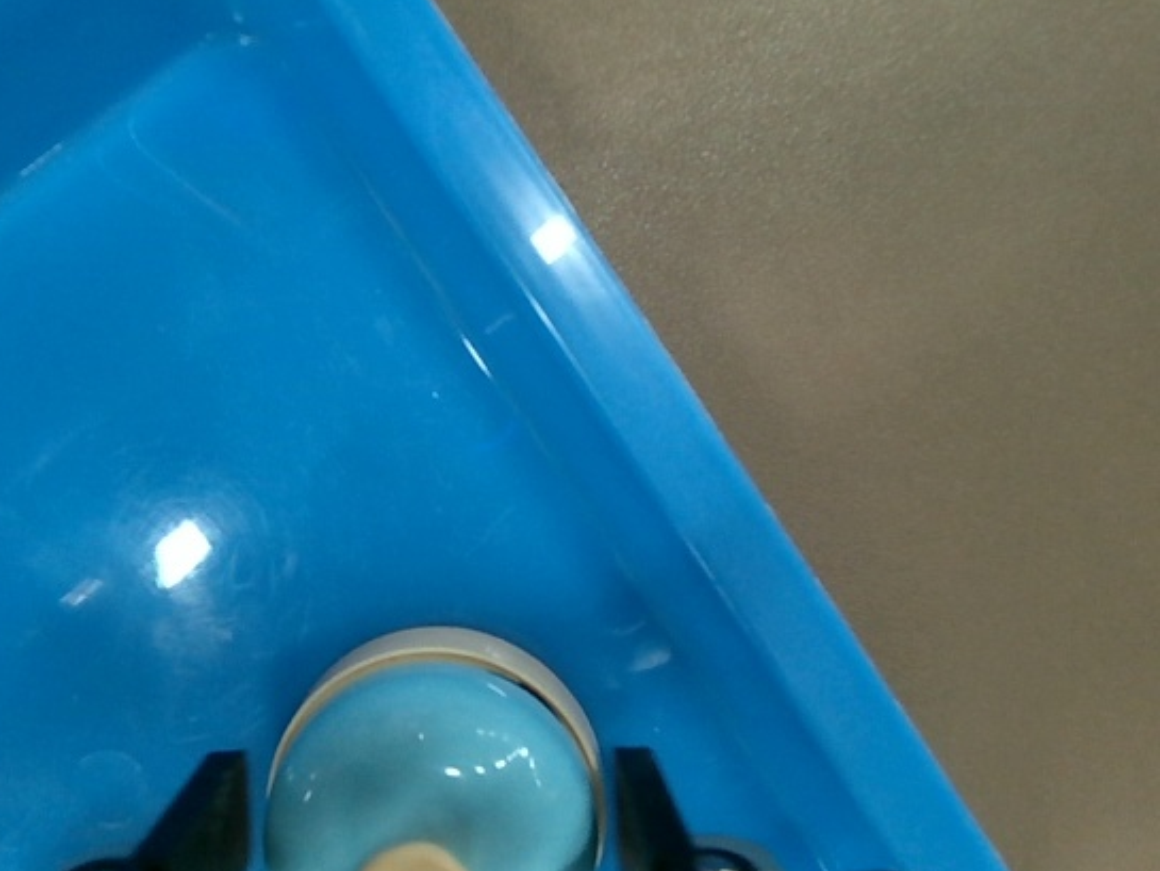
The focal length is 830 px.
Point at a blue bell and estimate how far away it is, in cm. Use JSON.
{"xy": [437, 829], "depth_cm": 12.7}
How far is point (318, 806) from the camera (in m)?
0.13
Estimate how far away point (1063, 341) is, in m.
0.16
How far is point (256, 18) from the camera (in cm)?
15.0
